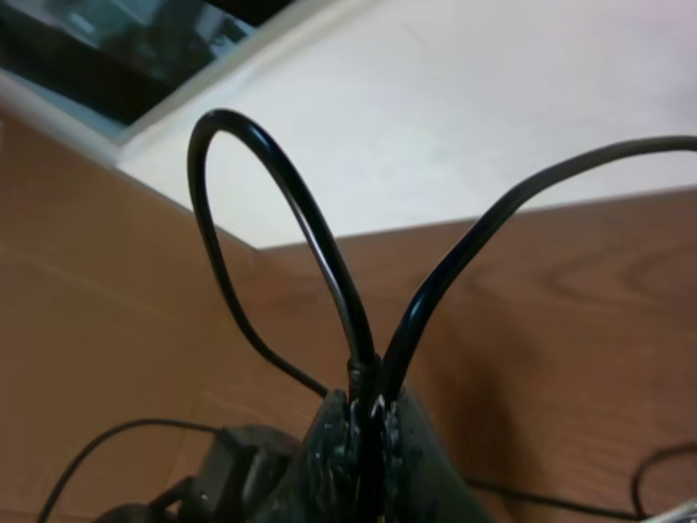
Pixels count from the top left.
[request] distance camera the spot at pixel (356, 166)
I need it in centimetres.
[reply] 66
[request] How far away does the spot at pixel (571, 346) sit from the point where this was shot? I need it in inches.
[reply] 20
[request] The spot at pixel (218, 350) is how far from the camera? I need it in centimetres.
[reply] 104
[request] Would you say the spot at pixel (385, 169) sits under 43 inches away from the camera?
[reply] Yes
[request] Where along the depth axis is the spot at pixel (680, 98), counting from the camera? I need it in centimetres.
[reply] 40
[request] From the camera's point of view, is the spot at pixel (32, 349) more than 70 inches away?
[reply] No
